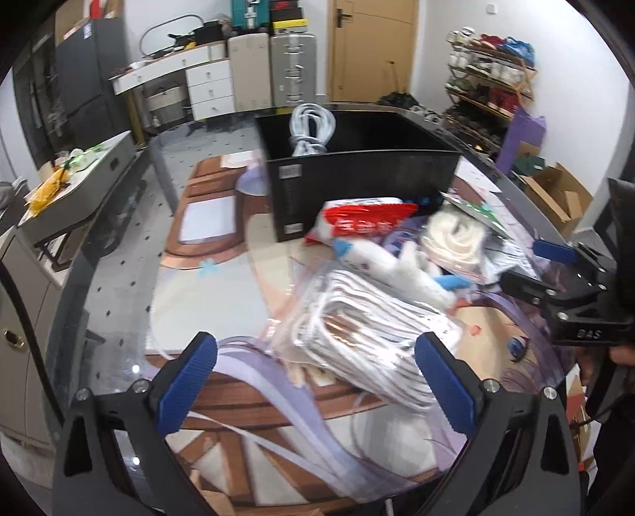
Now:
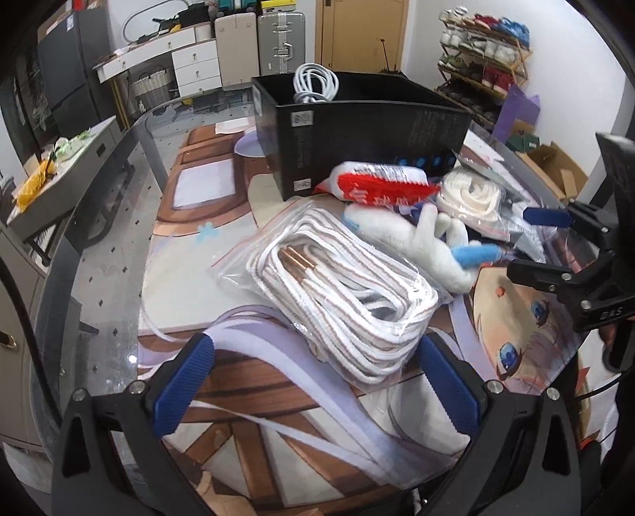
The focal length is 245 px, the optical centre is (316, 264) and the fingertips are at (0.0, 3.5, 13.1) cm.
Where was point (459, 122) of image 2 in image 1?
[446, 163]
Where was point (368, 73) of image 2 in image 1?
[365, 110]
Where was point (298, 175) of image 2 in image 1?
[288, 220]
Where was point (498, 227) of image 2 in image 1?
[476, 271]
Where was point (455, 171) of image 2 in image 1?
[442, 210]
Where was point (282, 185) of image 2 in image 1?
[276, 228]
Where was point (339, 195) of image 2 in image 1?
[326, 238]
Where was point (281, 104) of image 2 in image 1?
[272, 158]
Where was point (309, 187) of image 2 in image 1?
[300, 230]
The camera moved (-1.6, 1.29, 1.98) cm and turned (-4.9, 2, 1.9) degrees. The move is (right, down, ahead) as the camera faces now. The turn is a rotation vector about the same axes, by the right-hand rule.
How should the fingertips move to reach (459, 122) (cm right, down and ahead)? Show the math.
Match in image 1: (446, 163)
Lens distortion: too large to triangulate
Depth ≈ 15.6 cm
Right of the camera ≈ 12.2 cm
Down from the camera ≈ -12.1 cm
Offset = (right, down, depth) - fingertips = (12.2, -12.1, 15.6) - (0.0, 3.5, 13.1) = (12.2, -15.6, 2.5) cm
Between the fingers? no
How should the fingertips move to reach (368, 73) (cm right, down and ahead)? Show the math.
Match in image 1: (365, 110)
Lens distortion: too large to triangulate
Depth ≈ 20.6 cm
Right of the camera ≈ 5.8 cm
Down from the camera ≈ -21.2 cm
Offset = (right, down, depth) - fingertips = (5.8, -21.2, 20.6) - (0.0, 3.5, 13.1) = (5.8, -24.7, 7.5) cm
Between the fingers? no
